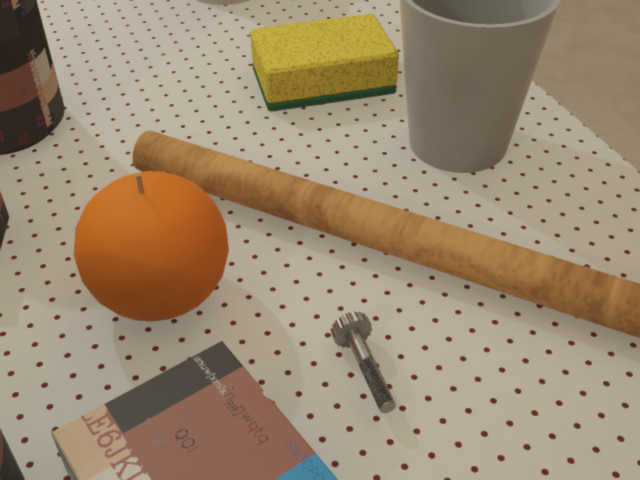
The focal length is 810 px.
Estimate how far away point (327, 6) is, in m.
0.64
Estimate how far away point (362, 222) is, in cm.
42.1
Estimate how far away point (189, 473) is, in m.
0.31
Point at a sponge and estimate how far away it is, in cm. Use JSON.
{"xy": [323, 62], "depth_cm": 51.8}
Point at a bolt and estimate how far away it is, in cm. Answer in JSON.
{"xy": [356, 338], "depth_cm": 37.5}
